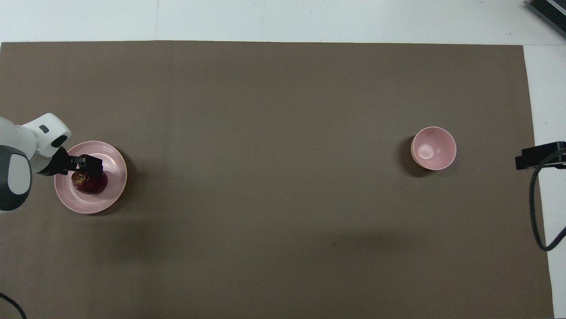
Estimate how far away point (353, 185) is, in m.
0.874
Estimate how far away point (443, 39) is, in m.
0.942
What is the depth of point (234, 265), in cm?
84.0
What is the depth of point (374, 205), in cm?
86.6
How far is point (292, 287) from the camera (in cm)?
83.3
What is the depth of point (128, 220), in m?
0.845
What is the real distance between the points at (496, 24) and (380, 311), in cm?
93.2
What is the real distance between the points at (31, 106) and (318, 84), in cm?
85.2
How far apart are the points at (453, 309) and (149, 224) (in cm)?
86.7
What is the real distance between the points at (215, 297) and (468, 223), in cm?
73.8
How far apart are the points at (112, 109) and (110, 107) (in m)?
0.010
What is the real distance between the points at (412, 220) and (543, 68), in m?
0.626
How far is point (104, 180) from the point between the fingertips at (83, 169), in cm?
5.6
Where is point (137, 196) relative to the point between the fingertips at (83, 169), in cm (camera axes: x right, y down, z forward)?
11.9, 7.8, 5.2
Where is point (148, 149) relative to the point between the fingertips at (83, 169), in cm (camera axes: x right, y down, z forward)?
14.0, -5.5, 7.1
